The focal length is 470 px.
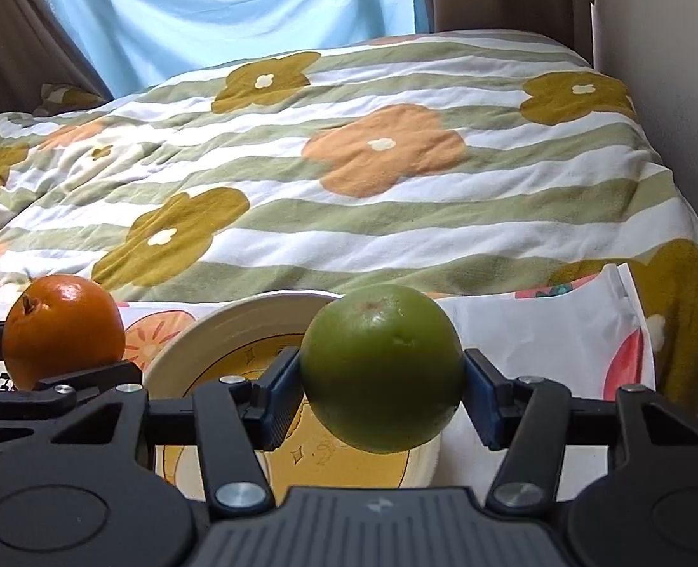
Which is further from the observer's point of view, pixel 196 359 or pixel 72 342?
pixel 196 359

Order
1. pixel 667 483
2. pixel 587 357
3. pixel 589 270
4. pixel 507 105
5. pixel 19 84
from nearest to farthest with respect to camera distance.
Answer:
pixel 667 483 → pixel 587 357 → pixel 589 270 → pixel 507 105 → pixel 19 84

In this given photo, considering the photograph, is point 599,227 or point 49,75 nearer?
point 599,227

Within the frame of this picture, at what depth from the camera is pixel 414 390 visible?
117mm

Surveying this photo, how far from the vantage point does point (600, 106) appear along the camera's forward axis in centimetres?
72.8

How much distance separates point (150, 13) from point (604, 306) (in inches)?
65.12

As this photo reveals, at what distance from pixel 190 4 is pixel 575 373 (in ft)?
5.209

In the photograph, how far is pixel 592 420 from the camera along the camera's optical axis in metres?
0.086

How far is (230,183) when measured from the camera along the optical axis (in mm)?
817

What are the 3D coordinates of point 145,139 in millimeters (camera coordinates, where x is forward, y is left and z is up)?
(1044, 501, 342)

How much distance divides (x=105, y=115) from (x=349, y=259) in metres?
0.967

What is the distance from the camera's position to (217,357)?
12.92 inches

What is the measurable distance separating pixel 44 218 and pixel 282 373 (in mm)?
1089

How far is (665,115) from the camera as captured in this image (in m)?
0.826

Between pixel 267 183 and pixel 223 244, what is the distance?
15.9cm

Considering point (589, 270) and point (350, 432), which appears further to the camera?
point (589, 270)

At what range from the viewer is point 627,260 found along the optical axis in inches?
20.57

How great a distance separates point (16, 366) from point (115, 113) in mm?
1222

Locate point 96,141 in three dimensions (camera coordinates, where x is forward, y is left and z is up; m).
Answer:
(1.068, 0.665, 0.355)

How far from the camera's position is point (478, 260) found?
1.910 feet

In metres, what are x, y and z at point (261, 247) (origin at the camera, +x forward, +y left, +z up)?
(0.681, 0.127, 0.051)

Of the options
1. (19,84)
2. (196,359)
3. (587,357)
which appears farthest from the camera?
(19,84)

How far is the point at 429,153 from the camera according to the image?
0.770 metres
